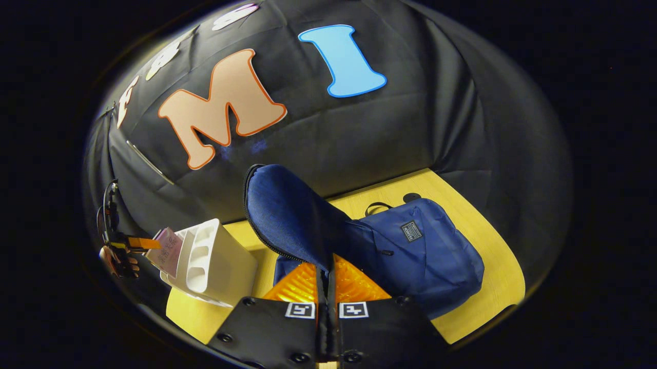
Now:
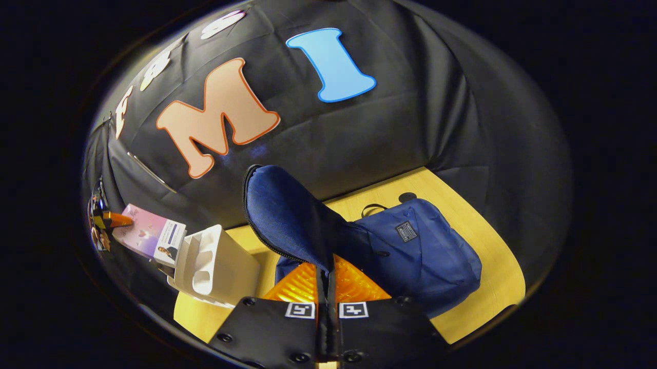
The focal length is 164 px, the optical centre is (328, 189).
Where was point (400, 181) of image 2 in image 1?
[404, 181]
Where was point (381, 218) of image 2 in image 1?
[386, 216]
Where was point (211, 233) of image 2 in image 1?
[208, 228]
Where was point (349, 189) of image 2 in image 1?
[353, 187]
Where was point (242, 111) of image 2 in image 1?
[248, 102]
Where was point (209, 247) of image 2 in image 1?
[205, 242]
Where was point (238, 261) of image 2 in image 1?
[235, 258]
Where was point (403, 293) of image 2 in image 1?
[404, 293]
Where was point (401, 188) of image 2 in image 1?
[405, 188]
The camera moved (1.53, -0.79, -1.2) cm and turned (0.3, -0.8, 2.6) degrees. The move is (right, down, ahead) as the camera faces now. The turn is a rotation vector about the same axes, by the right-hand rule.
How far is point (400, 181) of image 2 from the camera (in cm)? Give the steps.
Match in image 1: (404, 181)
Lens distortion: small
With the camera's turn undone = (404, 181) rotated by (-0.3, 0.8, -2.6) degrees = (406, 178)
Shift in x = 406 - 400 = 6 px, too small to triangulate
Estimated depth ≈ 48.9 cm
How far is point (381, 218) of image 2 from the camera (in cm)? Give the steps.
Match in image 1: (386, 216)
Lens distortion: small
With the camera's turn undone = (386, 216) rotated by (-0.3, 0.8, -2.6) degrees = (390, 214)
Shift in x = 390 - 381 = 9 px, too small to triangulate
Estimated depth ≈ 37.4 cm
